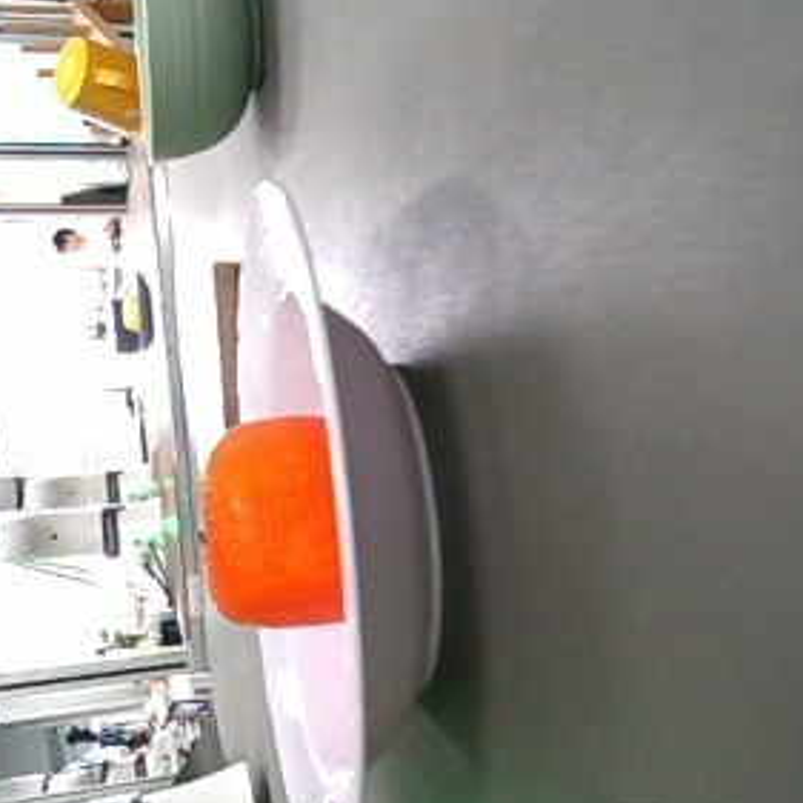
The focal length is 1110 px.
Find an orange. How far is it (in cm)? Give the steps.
Pixel: (270, 498)
Endpoints: (266, 421), (276, 624)
Span in pixels = √((276 - 266)² + (624 - 421)²) = 203 px
Physical span ≈ 6.2 cm
Depth = focal length × physical span / span in pixels = 1110 × 6.2 / 203 = 33.9 cm
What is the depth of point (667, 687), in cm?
18.3
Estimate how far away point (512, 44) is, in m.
0.23
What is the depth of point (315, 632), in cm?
39.3
